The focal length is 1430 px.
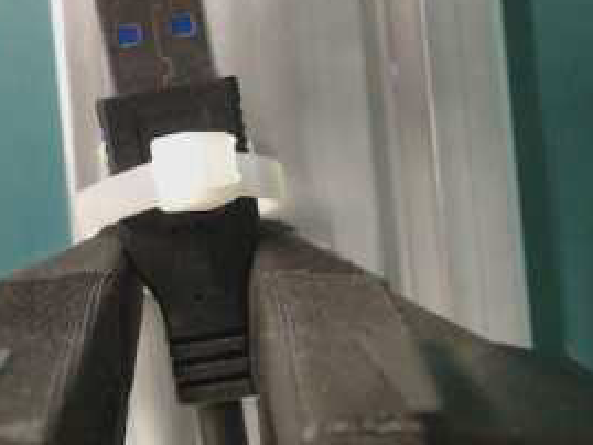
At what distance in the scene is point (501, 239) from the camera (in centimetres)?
20.8

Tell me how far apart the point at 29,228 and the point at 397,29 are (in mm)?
63

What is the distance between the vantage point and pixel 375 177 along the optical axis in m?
0.210

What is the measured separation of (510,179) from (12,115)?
0.248 feet

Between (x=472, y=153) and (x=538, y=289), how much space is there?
0.087 feet

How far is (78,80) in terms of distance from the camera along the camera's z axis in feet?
0.690

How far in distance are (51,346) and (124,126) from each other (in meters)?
0.057

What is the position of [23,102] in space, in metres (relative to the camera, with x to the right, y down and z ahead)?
(-0.042, -0.018, 0.218)

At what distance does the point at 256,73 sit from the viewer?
0.695ft

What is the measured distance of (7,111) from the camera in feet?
0.713

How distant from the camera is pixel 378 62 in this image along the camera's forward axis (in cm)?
21.0

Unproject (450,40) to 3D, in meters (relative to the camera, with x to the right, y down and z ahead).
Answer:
(0.022, -0.026, 0.209)

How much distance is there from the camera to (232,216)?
0.156m

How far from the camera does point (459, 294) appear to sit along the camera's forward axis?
209 millimetres

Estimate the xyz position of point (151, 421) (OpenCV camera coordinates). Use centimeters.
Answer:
(-2.0, 2.8, 20.0)

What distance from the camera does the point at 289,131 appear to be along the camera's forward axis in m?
0.212

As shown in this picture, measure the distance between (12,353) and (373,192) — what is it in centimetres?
11.6
